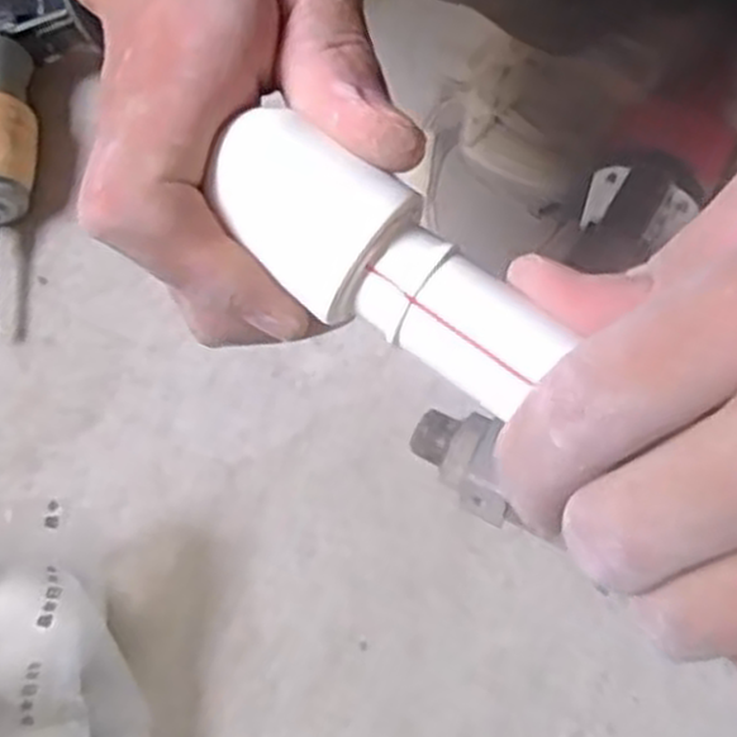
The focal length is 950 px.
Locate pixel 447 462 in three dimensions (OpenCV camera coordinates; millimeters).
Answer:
(30, 36, 361)

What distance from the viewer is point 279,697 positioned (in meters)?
0.436

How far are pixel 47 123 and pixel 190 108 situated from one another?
0.387 metres

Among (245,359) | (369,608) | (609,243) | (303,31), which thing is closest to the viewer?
(303,31)

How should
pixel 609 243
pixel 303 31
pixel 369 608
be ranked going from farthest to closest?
pixel 369 608, pixel 609 243, pixel 303 31

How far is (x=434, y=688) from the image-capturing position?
0.435m

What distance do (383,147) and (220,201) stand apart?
3.8 cm

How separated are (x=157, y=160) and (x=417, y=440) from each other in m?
0.195

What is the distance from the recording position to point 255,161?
21.0 centimetres

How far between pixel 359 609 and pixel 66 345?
210mm

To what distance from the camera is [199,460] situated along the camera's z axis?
48.5 cm

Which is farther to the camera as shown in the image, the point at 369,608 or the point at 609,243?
the point at 369,608

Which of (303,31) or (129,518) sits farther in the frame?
(129,518)

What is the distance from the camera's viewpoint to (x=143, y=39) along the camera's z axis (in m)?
0.216

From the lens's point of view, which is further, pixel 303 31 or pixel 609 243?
pixel 609 243

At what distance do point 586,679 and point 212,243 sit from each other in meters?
0.319

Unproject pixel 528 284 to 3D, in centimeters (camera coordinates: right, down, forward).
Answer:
(3.5, -1.8, 20.7)

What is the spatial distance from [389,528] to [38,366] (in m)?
0.205

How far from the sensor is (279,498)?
1.559ft

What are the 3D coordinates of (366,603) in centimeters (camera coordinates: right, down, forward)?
(-0.1, 11.0, 44.7)

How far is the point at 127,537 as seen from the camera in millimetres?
465

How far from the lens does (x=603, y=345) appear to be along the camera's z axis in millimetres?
173

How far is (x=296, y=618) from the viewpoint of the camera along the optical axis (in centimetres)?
44.9
